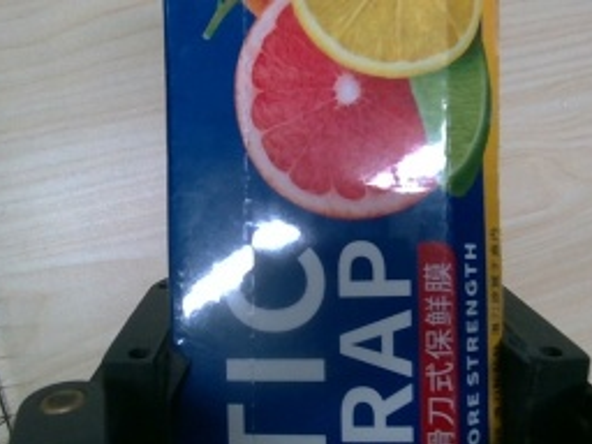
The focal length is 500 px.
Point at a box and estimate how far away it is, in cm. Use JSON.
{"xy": [334, 227], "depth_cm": 6.4}
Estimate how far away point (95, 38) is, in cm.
21.9
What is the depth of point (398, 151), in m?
0.064
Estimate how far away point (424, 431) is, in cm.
6.5
